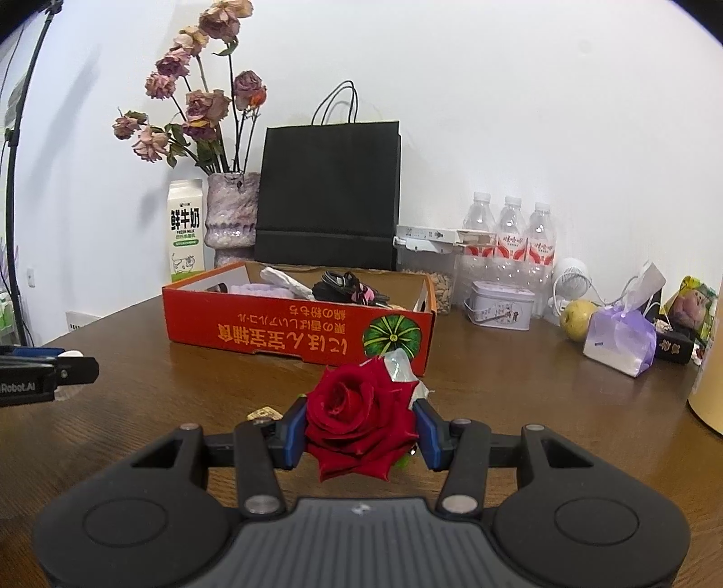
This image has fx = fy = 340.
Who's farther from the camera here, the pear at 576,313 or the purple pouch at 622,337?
pear
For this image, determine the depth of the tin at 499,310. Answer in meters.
0.51
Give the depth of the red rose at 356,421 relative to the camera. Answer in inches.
5
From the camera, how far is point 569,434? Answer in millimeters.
248
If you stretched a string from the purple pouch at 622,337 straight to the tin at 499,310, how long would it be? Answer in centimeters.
21
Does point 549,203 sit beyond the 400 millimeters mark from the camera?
yes
